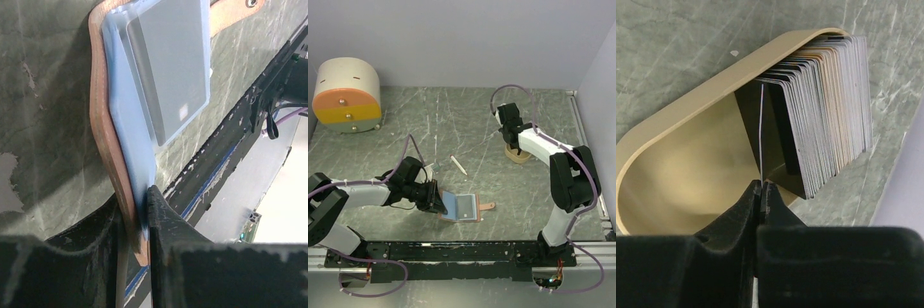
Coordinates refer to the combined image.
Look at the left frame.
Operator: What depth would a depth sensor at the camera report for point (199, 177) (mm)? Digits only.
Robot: 304
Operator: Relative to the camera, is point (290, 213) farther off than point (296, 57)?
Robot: Yep.
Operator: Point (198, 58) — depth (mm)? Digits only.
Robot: 181
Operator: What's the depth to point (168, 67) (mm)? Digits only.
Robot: 160
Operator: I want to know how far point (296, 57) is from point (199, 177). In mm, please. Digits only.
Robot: 234
